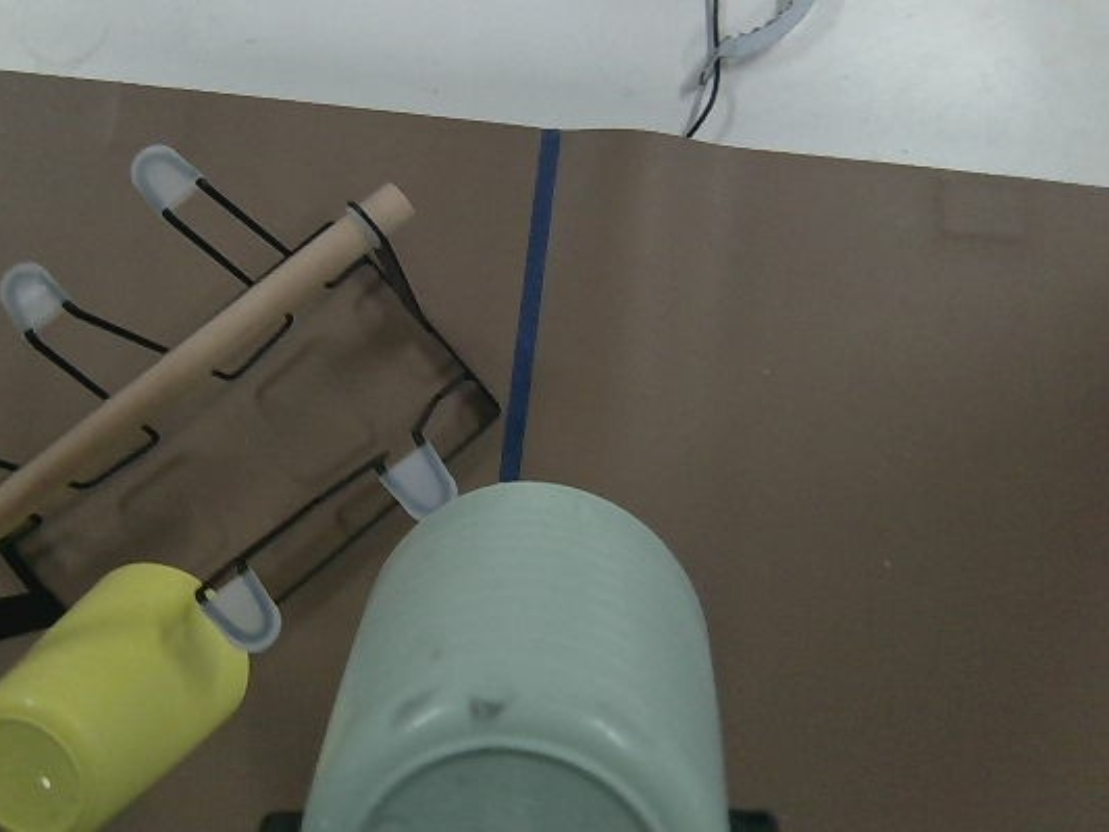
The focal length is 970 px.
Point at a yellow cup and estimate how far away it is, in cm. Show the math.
Pixel: (134, 677)
Opposite edges: (39, 641), (164, 775)
Size in pixels = sqrt((164 - 39)^2 + (775 - 641)^2) = 183 px
True size: about 6.4 cm
Depth = focal length * true size / size in pixels = 970 * 6.4 / 183 = 33.9 cm
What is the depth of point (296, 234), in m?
0.50
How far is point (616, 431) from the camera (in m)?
0.47
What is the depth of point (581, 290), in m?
0.48
